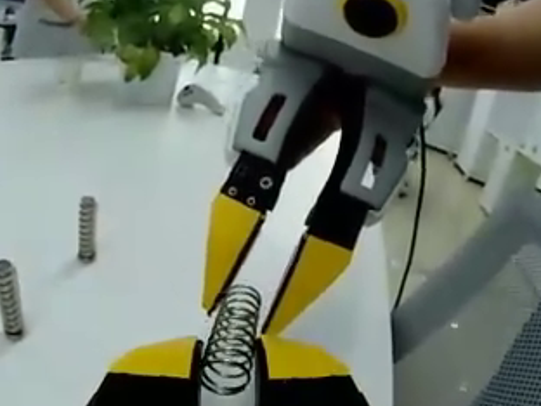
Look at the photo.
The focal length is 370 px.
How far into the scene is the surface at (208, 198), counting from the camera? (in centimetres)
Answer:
About 43.6 centimetres
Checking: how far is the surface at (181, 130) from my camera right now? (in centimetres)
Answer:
About 65.9 centimetres
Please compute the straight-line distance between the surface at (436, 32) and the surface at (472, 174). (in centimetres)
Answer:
About 513.8 centimetres
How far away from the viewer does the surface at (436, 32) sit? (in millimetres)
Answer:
About 128 millimetres
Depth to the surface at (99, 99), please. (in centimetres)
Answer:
About 73.2 centimetres
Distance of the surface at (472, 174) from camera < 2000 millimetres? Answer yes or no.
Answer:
No
